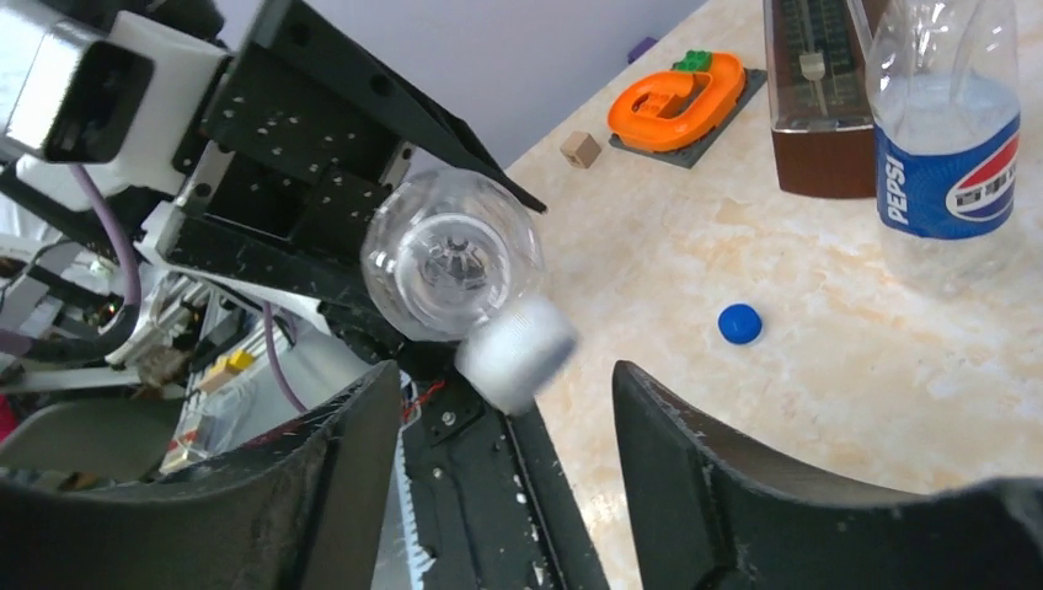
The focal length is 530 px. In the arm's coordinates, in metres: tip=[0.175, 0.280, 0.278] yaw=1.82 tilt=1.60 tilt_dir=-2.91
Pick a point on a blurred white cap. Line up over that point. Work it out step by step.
Blurred white cap: pixel (517, 354)
Going straight down, the gripper lands at: (756, 582)
Gap right in the picture ≈ -0.007 m
Gap up in the picture ≈ 0.017 m
Picture right, in the arm's axes = (cos(yaw), sin(yaw)) = (cos(1.82), sin(1.82)) = (-0.247, 0.969)
Picture up, in the arm's axes = (-sin(yaw), cos(yaw)) = (-0.969, -0.247)
Move = gap right × picture right + gap up × picture up = -0.007 × (-0.247, 0.969) + 0.017 × (-0.969, -0.247) = (-0.015, -0.011) m
Goal = tip + move = (0.175, 0.280) + (-0.015, -0.011) = (0.160, 0.269) m
Distance to move = √((-0.015)² + (-0.011)²) = 0.019 m
Lined up before moving (within 0.02 m)? 0.019 < 0.02, so yes
